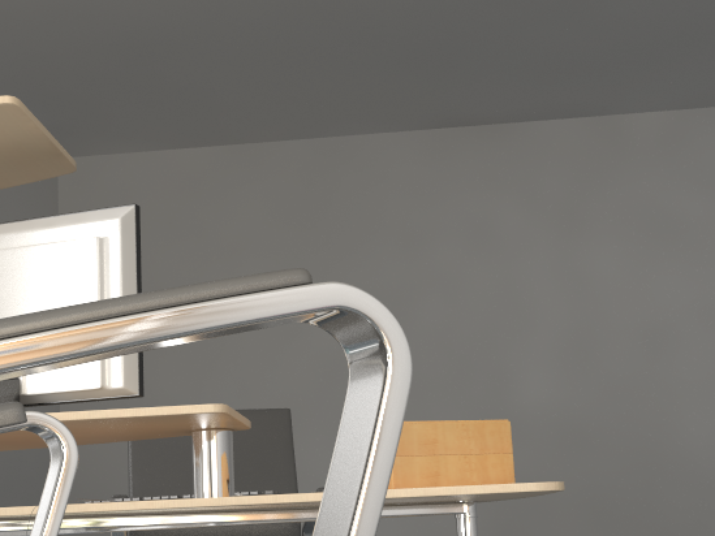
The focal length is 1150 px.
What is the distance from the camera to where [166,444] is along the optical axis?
3306mm

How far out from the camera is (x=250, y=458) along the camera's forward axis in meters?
3.32

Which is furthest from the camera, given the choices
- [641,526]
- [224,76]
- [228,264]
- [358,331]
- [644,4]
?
[228,264]

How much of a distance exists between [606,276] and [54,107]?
319 centimetres

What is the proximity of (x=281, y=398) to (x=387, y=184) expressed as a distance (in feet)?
4.58

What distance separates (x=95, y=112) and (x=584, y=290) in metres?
2.89

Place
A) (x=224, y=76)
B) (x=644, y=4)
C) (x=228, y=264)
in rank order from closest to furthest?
(x=644, y=4) → (x=224, y=76) → (x=228, y=264)

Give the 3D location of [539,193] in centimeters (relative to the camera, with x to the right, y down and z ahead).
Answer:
(104, -42, 673)

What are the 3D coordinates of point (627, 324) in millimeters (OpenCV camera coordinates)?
(1498, 320, 6538)

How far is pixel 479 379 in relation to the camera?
651 centimetres

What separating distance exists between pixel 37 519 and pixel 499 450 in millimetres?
1136

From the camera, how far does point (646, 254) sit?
261 inches

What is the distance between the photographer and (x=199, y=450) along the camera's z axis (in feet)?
7.21

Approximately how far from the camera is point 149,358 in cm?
662

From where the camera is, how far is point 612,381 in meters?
6.47

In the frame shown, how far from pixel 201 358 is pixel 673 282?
8.86 ft

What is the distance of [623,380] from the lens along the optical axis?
21.2 feet

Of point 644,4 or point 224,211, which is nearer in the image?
point 644,4

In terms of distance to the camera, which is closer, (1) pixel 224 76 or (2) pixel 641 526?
(1) pixel 224 76

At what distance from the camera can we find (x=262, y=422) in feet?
11.1

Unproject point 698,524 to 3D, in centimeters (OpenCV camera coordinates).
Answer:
(183, 139, 627)

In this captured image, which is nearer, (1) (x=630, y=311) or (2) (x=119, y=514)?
(2) (x=119, y=514)

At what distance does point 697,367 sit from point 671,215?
0.87m
